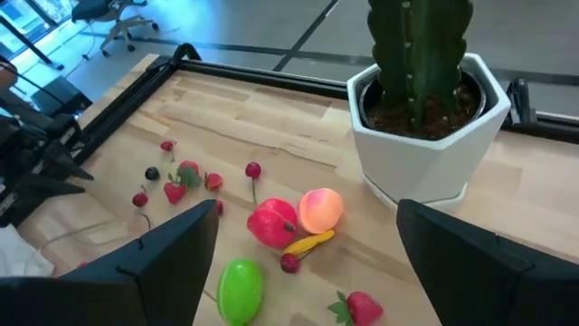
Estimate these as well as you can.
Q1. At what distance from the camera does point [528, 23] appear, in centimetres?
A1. Point [528, 23] is at a depth of 174 centimetres.

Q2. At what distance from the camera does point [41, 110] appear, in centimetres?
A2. Point [41, 110] is at a depth of 175 centimetres.

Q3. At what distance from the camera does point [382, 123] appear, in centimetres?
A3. Point [382, 123] is at a depth of 29 centimetres.

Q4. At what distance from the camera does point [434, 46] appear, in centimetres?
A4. Point [434, 46] is at a depth of 22 centimetres.

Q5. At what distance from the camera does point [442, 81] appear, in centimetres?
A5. Point [442, 81] is at a depth of 25 centimetres.

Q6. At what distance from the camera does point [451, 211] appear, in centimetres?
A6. Point [451, 211] is at a depth of 34 centimetres.

